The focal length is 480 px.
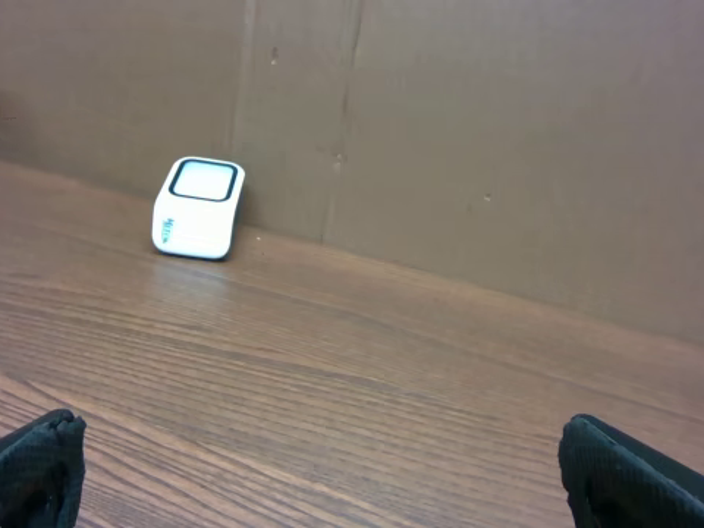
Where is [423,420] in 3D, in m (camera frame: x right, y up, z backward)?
(0.056, -0.124, -0.379)

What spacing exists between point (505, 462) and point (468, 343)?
6.07 inches

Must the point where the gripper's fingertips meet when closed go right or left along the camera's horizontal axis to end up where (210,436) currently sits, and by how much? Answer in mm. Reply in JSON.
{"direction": "left", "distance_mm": 93}

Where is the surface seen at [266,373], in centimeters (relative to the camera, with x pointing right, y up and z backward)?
(-7.2, -9.1, -39.3)

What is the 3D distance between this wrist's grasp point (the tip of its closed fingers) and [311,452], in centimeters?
25.3

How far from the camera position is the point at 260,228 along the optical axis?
26.44 inches

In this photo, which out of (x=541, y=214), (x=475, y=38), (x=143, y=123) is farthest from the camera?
(x=143, y=123)

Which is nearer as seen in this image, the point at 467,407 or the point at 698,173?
the point at 467,407

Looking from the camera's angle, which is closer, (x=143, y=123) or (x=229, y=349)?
(x=229, y=349)

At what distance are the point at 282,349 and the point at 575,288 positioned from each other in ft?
1.276

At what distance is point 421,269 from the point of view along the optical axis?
643mm

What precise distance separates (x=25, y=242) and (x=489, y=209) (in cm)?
53.9

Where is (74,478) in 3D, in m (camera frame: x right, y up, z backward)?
(-0.054, -0.042, -0.090)

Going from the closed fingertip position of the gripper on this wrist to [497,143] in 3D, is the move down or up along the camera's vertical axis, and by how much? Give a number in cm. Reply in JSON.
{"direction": "up", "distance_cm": 17.6}

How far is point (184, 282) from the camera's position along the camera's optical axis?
501 mm

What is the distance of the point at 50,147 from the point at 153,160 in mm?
186

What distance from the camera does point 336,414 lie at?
1.204 ft

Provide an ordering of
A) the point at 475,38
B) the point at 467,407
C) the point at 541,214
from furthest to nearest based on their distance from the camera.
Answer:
1. the point at 541,214
2. the point at 475,38
3. the point at 467,407

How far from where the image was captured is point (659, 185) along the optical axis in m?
0.541

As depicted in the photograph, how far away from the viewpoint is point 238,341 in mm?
426

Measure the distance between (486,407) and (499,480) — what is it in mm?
78

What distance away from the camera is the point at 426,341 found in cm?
48.6

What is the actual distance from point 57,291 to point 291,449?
28.3 cm

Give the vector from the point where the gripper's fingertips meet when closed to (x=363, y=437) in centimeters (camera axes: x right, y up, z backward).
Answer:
(1.2, -9.3, -25.5)

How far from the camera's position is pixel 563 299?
614 mm

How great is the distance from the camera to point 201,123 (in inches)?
25.16

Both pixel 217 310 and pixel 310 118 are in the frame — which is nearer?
pixel 217 310
